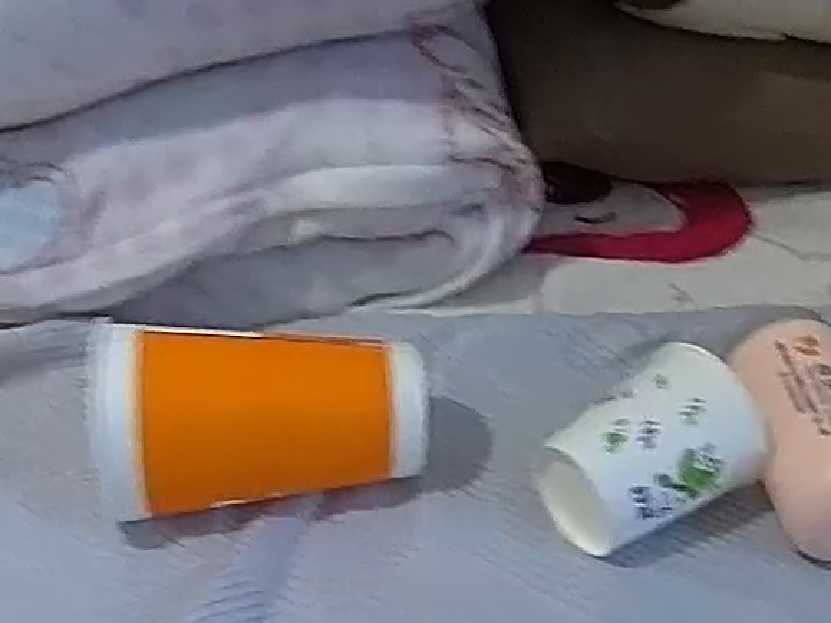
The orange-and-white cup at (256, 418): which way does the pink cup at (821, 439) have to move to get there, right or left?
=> left
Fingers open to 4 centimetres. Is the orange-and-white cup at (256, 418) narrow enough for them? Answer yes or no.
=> no
